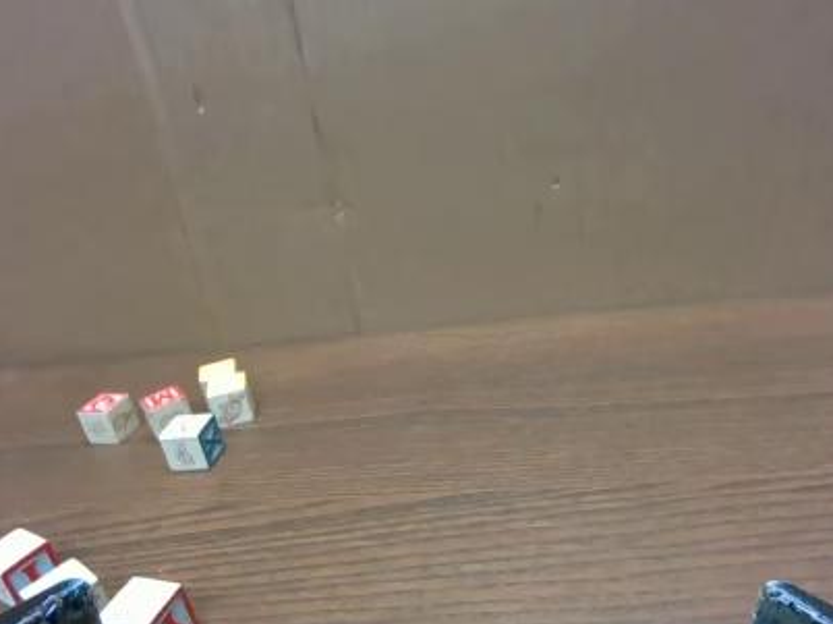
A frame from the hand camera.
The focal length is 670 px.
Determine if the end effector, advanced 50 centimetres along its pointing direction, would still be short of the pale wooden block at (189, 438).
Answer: No.
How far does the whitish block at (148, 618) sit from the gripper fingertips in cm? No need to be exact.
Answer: 27 centimetres.
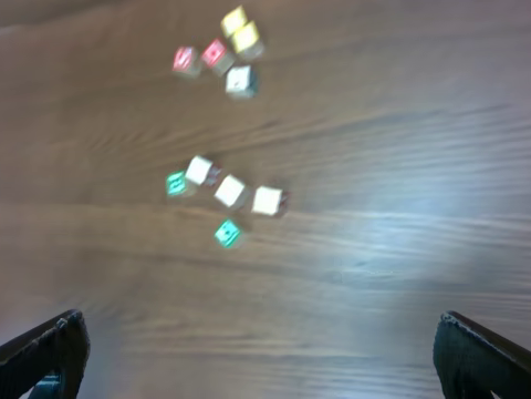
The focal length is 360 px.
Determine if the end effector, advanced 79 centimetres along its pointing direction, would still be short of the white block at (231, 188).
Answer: No.
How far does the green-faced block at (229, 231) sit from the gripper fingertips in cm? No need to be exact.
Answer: 37 centimetres.
